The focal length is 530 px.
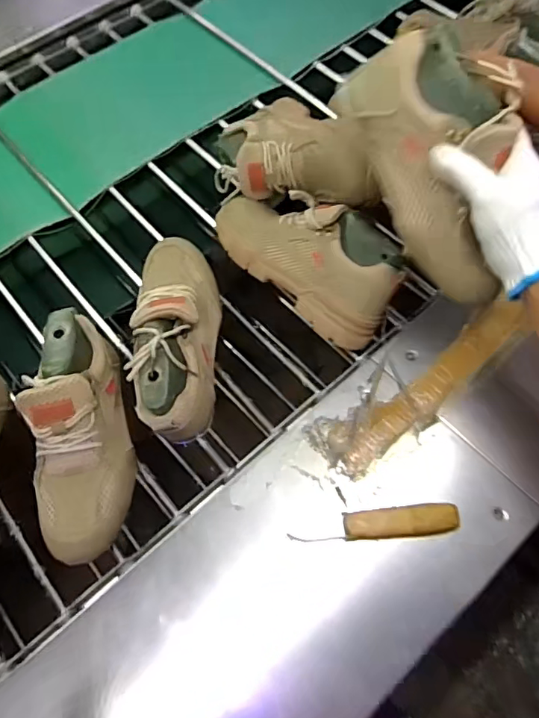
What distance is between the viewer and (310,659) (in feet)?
1.539

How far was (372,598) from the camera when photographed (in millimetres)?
487

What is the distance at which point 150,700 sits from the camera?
466 millimetres

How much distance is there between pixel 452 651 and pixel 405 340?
842 millimetres

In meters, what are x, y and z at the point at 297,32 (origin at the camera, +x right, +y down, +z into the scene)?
(0.052, -0.602, 0.983)

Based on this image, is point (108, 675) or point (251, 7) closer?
point (108, 675)

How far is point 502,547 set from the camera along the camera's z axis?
51.3 centimetres

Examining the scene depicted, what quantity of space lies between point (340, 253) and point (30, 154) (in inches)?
21.43

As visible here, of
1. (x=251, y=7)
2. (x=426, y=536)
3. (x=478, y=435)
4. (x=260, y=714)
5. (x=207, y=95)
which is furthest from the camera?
(x=251, y=7)

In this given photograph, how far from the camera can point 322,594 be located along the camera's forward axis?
494 millimetres

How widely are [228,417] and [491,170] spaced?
629 millimetres

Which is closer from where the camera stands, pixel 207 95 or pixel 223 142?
pixel 223 142

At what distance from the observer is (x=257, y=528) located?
534 millimetres

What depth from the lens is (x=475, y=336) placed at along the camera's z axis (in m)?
0.623

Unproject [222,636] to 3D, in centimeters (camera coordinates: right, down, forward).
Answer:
(-4.3, 25.4, 48.9)

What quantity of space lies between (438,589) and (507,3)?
89.3 centimetres

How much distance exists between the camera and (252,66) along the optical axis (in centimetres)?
90.7

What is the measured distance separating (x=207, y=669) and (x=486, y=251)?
456 mm

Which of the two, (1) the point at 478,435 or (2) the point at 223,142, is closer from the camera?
(1) the point at 478,435

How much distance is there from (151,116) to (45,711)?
2.686 ft

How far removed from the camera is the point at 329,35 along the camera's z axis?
0.974 metres

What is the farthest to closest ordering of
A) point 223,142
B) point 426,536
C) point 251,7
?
1. point 251,7
2. point 223,142
3. point 426,536

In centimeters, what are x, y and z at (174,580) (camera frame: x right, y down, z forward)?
(-9.1, 21.2, 51.1)
